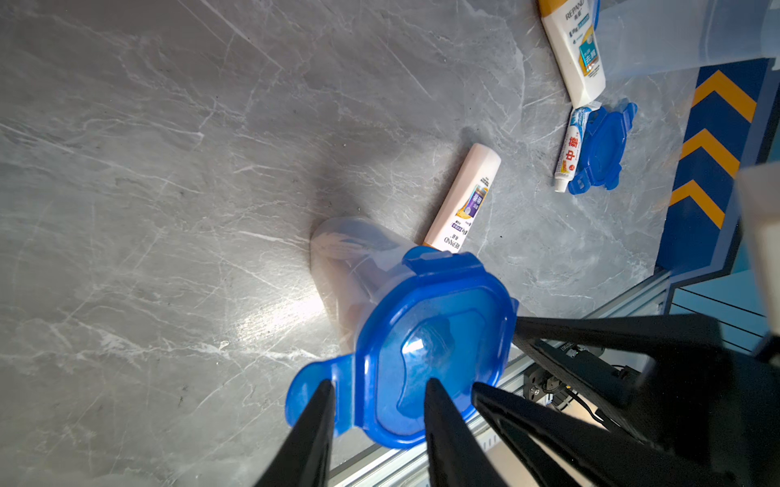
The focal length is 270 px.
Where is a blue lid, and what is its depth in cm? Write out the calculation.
Position in the image: (437, 330)
Edges: (356, 425), (492, 275)
Apparent size = √((492 − 356)² + (425 − 275)²) = 202 px
Actual size ≈ 8.2 cm
Depth = focal length × actual size ÷ apparent size = 270 × 8.2 ÷ 202 = 11.0 cm
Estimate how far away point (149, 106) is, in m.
0.169
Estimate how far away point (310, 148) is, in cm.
21.3
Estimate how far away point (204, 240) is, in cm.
20.0
